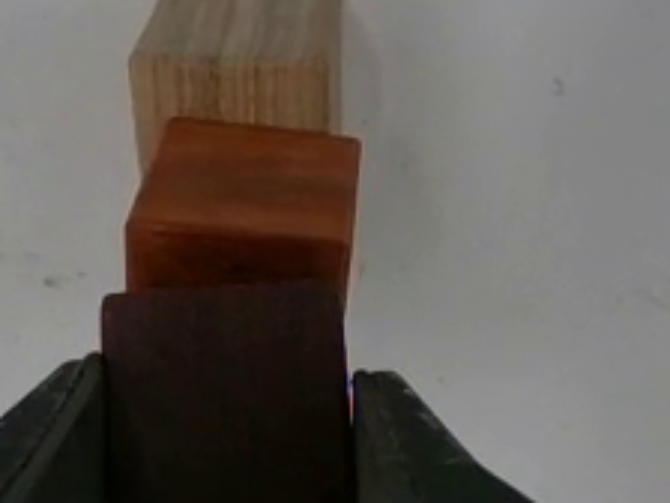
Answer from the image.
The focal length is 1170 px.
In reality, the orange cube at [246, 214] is 2.9 centimeters wide.
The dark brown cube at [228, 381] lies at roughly 14.8 centimeters from the camera.
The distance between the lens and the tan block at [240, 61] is 17.0 centimeters.
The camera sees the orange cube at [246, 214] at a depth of 15.2 centimeters.
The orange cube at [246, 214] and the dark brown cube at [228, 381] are 2.2 centimeters apart.
